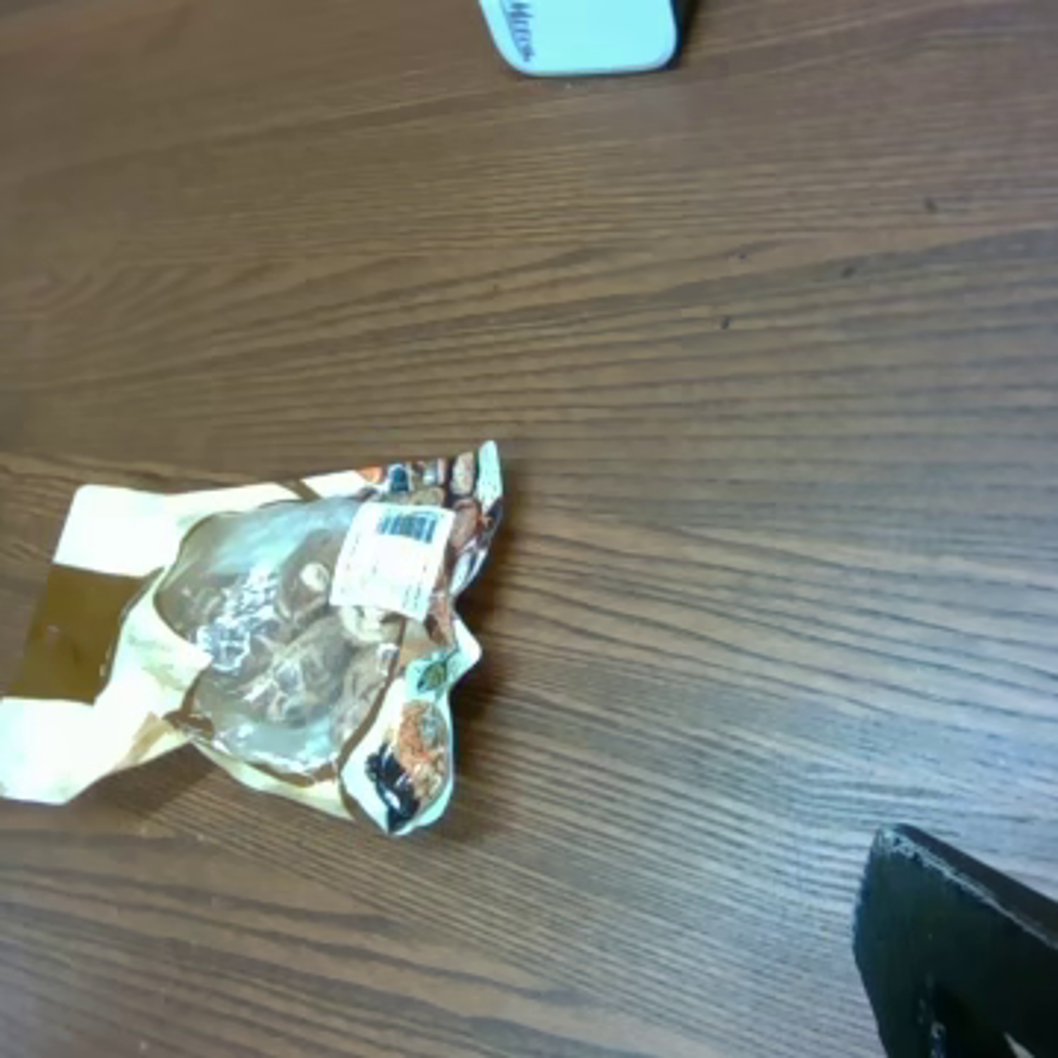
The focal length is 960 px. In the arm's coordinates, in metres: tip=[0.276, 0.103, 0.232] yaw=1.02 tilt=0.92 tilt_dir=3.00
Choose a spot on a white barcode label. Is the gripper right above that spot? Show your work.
White barcode label: pixel (389, 562)
Where the gripper would land: (756, 901)
Error right in the picture ≈ -0.113 m
Error up in the picture ≈ 0.121 m
Picture right, in the arm's axes = (cos(yaw), sin(yaw)) = (cos(1.02), sin(1.02)) = (0.523, 0.852)
Picture up, in the arm's axes = (-sin(yaw), cos(yaw)) = (-0.852, 0.523)
Move = error right * picture right + error up * picture up = -0.113 * (0.523, 0.852) + 0.121 * (-0.852, 0.523) = (-0.162, -0.033) m
New position = tip + move = (0.276, 0.103) + (-0.162, -0.033) = (0.114, 0.070) m
Distance to move = sqrt((-0.162)^2 + (-0.033)^2) = 0.165 m
Lined up (within 0.02 m)? 0.165 >= 0.02, so no
